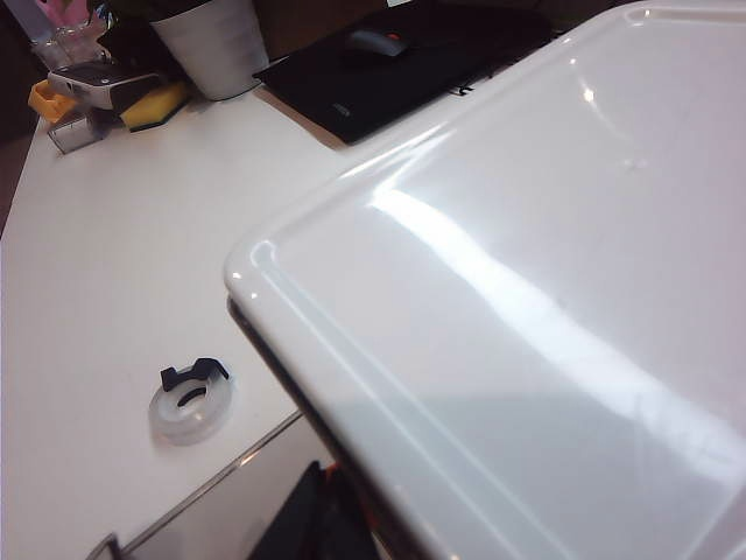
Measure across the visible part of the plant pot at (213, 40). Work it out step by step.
Physical span: about 13.0 cm
Edges: (181, 63), (260, 34)
Span in the image = sqrt((260 - 181)^2 + (63 - 34)^2) = 84 px
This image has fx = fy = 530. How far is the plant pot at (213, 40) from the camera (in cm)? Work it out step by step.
Distance = focal length * physical span / span in the image = 530 * 13.0 / 84 = 82.0 cm
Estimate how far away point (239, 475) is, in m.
0.285
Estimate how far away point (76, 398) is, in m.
0.382
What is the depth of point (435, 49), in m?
0.635
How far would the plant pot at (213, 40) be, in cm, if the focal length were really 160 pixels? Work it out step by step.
Distance = focal length * physical span / span in the image = 160 * 13.0 / 84 = 24.8 cm
